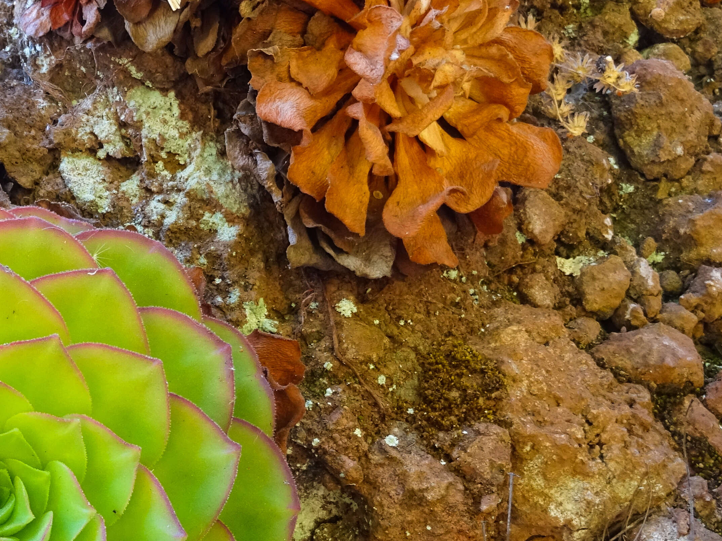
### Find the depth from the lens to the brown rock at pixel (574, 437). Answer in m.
It's about 0.38 m away.

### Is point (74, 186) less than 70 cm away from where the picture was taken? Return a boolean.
true

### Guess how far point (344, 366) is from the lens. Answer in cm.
It's 38 cm away.

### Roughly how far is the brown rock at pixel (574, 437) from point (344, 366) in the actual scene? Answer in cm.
About 8 cm apart.

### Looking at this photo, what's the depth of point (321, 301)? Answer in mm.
Roughly 393 mm.

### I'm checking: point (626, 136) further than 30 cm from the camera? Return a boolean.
true

